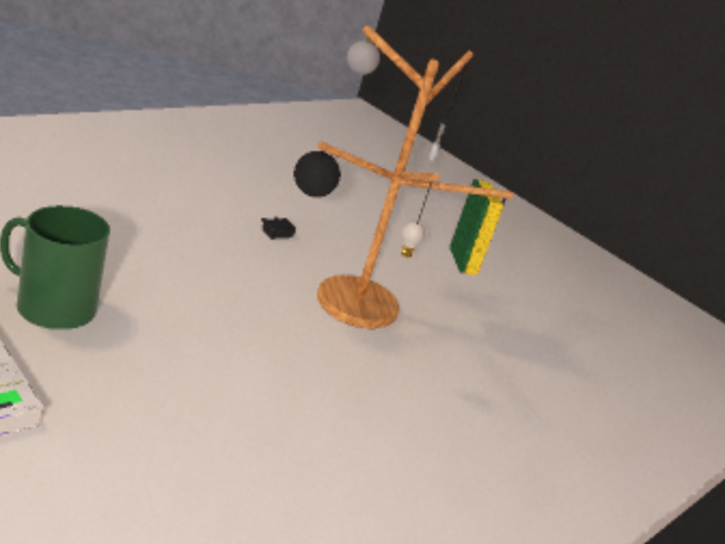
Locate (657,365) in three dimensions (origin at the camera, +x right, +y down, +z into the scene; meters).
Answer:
(0.432, 0.137, 1.313)

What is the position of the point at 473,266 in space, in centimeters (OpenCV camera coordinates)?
(14.6, -0.8, 116.8)

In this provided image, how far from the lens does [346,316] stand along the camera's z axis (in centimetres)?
117.7

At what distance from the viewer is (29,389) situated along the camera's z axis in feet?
2.907

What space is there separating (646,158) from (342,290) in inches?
25.58

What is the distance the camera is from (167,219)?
50.94 inches

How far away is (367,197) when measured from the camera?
1548mm

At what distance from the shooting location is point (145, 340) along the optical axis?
104.0 cm

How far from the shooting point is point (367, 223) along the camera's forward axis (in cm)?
146.0

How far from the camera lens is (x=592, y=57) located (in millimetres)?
1580

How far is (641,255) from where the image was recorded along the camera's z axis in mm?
1583

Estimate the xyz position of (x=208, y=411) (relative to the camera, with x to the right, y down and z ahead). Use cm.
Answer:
(-16.5, 14.8, 96.4)

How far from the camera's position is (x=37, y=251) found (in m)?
0.966
